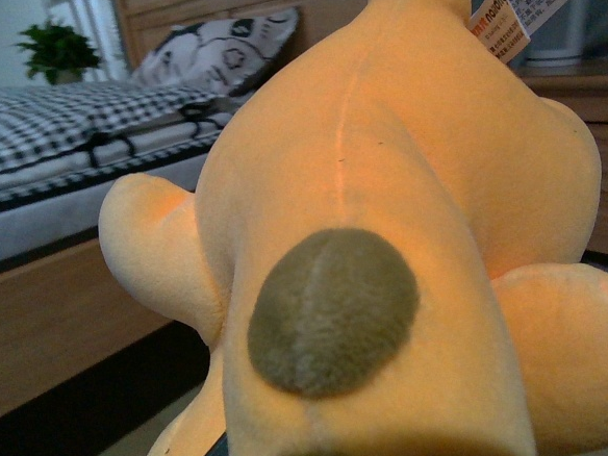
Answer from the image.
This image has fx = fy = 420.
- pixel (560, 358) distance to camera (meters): 0.07
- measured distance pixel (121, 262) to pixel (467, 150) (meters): 0.10
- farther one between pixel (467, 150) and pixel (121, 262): pixel (121, 262)
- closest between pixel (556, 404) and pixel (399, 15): pixel (556, 404)
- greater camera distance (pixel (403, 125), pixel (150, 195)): pixel (150, 195)
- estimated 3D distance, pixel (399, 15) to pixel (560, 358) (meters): 0.09
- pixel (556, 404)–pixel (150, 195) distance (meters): 0.12
